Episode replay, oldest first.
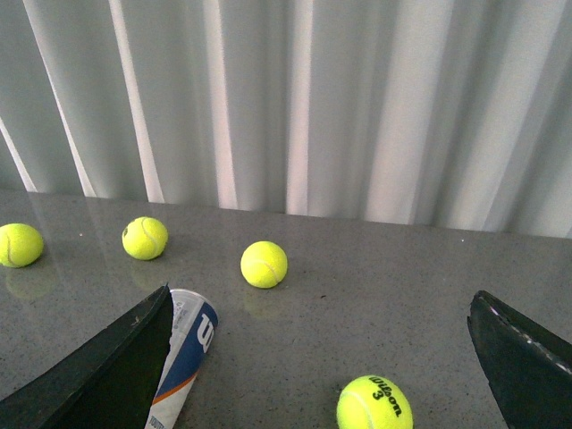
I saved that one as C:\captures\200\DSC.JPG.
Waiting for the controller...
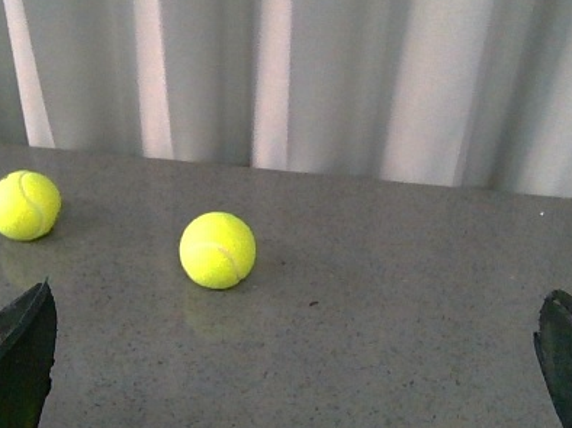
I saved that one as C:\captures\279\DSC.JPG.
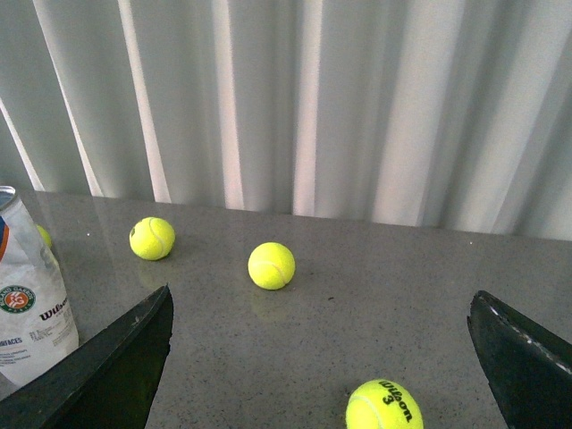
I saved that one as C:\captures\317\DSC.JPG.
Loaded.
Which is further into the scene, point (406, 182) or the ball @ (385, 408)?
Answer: Point (406, 182)
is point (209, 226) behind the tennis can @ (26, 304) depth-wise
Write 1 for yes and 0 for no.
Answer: 1
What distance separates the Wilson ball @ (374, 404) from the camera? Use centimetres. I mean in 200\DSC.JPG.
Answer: 29.6 centimeters
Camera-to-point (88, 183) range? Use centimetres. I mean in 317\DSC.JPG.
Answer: 75.9 centimeters
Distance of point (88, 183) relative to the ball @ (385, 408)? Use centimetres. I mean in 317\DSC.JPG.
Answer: 72.7 centimeters
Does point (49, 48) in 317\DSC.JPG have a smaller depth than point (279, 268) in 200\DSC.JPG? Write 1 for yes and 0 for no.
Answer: 0
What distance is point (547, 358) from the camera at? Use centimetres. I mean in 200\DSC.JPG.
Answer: 7.3 centimeters
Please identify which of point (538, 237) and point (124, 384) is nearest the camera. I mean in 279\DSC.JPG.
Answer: Point (124, 384)
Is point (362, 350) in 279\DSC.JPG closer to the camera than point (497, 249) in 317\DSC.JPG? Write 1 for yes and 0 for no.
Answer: 1
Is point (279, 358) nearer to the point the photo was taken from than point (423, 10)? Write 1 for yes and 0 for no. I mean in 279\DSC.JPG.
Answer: 1
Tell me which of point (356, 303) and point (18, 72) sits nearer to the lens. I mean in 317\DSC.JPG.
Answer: Point (356, 303)
